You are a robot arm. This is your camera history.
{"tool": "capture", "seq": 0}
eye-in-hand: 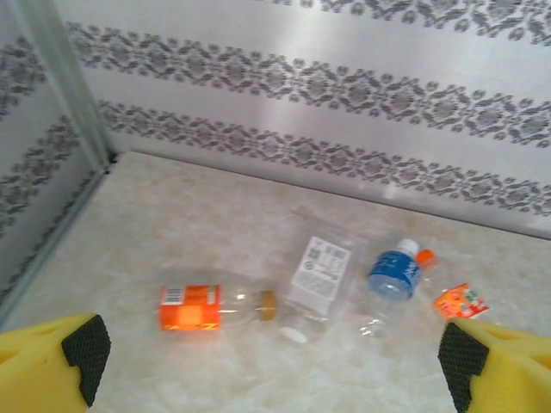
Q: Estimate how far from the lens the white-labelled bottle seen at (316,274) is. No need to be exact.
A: 47 cm
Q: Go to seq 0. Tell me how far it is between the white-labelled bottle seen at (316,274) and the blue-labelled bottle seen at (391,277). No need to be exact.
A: 10 cm
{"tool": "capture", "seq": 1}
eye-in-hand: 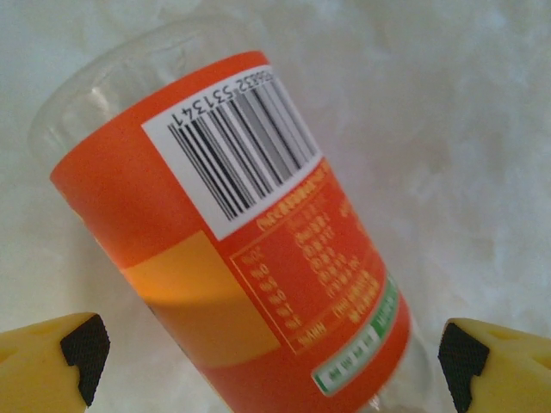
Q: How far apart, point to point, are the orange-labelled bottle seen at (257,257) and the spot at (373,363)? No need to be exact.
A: 4 cm
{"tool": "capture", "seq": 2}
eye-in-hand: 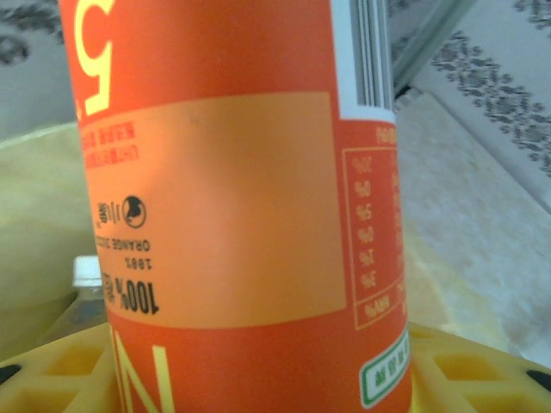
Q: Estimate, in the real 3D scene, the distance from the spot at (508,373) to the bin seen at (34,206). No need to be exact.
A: 20 cm
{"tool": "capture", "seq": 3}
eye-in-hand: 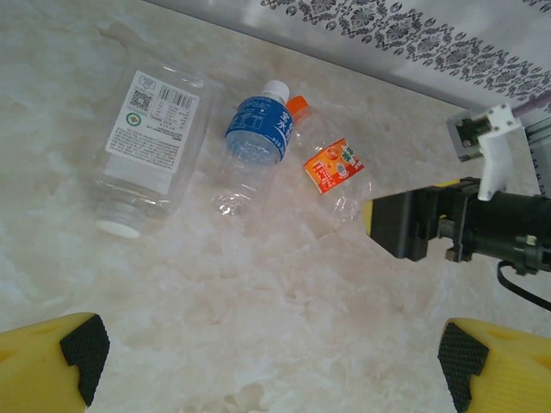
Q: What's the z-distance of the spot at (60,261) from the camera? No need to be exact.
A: 28 cm
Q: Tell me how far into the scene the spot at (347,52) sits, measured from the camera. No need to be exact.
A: 49 cm
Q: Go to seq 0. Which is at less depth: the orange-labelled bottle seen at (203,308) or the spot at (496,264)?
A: the orange-labelled bottle seen at (203,308)
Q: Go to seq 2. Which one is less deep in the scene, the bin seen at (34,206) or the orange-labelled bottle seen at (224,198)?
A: the orange-labelled bottle
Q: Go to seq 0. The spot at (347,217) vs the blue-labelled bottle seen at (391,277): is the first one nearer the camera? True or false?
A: false
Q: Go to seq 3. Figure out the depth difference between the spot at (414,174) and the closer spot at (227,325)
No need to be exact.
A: 17 cm
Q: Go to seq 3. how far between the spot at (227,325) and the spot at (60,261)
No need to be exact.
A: 16 cm
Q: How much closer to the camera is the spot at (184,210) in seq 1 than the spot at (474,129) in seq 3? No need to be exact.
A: 21 cm
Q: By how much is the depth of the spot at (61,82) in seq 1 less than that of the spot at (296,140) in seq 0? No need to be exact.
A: 46 cm
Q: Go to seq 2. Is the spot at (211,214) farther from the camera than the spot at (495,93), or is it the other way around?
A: the spot at (495,93)
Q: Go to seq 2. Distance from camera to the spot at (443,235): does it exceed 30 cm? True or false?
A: true
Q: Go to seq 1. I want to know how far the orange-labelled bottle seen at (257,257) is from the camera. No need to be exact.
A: 6 cm
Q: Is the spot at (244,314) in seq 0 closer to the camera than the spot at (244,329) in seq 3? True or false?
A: false
